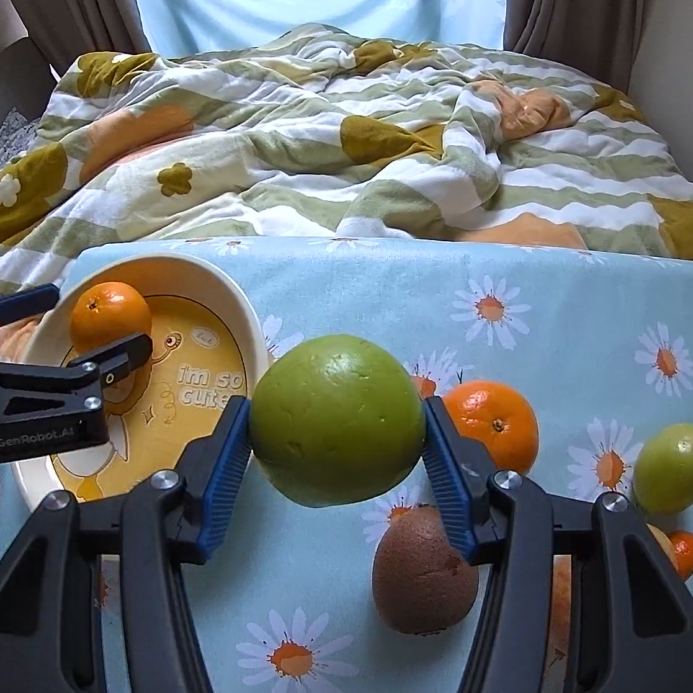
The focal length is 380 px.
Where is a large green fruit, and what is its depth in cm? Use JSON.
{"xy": [337, 420], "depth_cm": 8.9}
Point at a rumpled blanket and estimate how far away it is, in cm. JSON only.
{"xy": [332, 147], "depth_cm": 59.5}
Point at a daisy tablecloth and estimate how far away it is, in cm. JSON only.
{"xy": [581, 290], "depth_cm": 23.3}
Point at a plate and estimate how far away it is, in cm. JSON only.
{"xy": [233, 296], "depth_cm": 21.7}
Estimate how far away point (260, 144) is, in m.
0.61
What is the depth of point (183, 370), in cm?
22.6
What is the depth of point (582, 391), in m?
0.20
